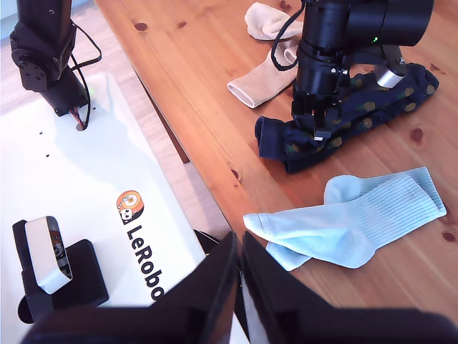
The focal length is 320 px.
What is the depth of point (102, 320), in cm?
5.4
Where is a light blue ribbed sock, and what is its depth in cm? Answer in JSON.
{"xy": [322, 229], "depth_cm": 36.6}
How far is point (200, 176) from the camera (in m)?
0.48
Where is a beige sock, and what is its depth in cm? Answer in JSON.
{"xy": [256, 87], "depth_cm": 53.1}
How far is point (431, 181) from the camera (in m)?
0.42
